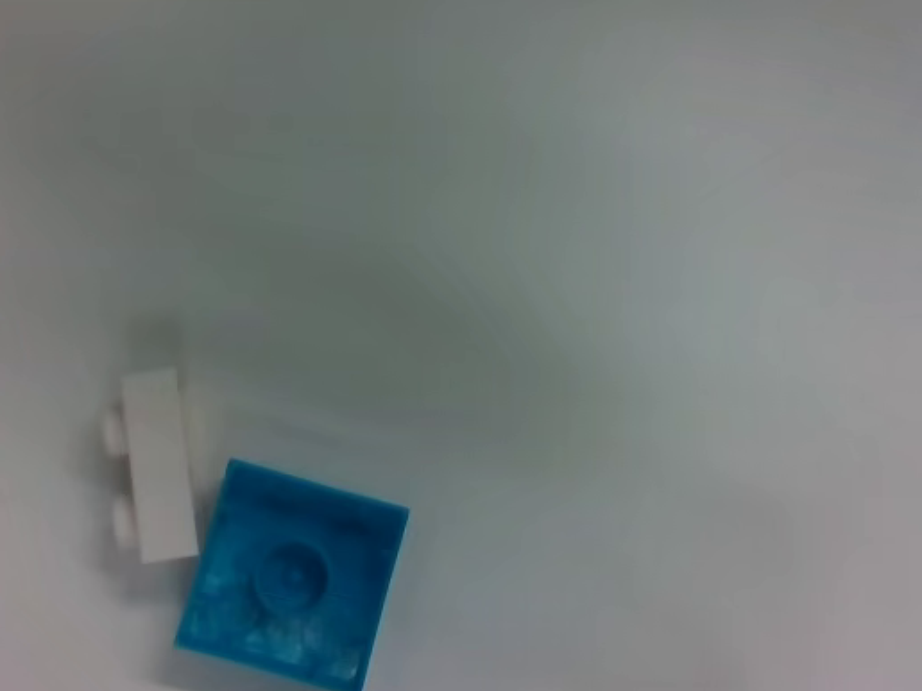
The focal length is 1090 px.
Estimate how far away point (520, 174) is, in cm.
20.1
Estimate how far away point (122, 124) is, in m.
0.203
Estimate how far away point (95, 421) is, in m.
0.192
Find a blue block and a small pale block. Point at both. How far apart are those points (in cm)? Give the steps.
Blue block: pixel (296, 571), depth ≈ 17.9 cm
Small pale block: pixel (153, 405), depth ≈ 18.0 cm
Offset across the image ≈ 3.6 cm
Depth offset = 18.0 − 17.9 = 0.1 cm
Total distance = √(offset across the image² + depth offset²) = √(3.6² + 0.1²) = 3.6 cm
